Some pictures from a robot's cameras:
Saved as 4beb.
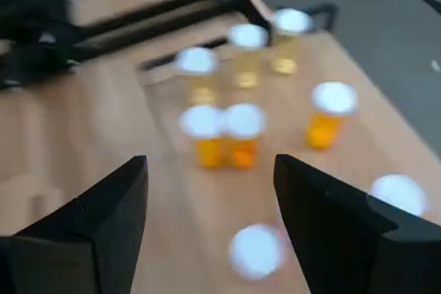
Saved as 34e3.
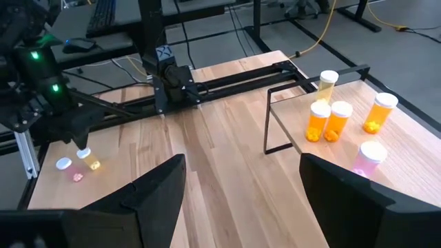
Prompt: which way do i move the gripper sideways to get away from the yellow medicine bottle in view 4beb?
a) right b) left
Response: b) left

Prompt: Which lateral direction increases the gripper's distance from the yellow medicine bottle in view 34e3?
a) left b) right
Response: a) left

